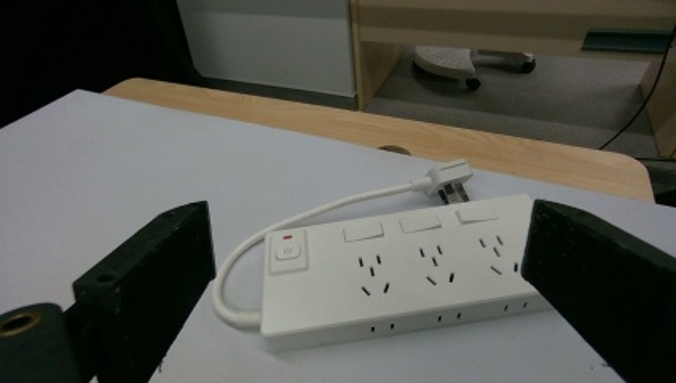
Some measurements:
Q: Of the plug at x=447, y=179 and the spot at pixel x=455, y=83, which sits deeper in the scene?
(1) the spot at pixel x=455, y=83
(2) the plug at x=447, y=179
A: 1
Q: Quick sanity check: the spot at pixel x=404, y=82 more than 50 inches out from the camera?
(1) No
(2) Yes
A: 2
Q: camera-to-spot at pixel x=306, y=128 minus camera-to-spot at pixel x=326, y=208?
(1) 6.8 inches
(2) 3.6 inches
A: 1
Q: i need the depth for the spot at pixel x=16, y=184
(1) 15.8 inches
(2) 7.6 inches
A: 1
